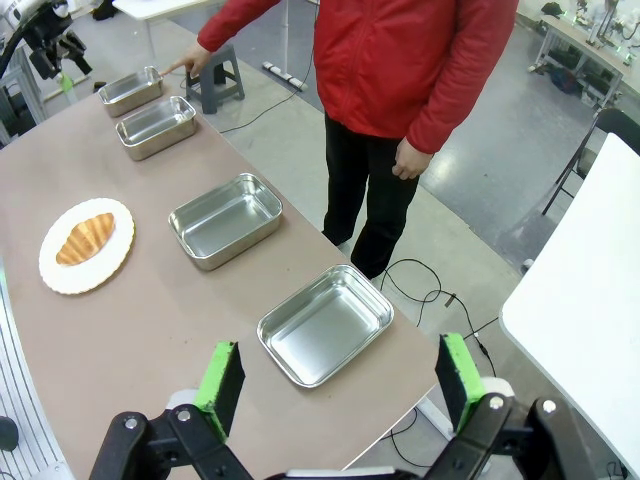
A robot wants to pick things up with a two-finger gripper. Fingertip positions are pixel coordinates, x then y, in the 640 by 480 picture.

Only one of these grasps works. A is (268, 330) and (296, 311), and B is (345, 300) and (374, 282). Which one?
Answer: B

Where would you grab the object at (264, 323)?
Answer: [[315, 271], [336, 302]]

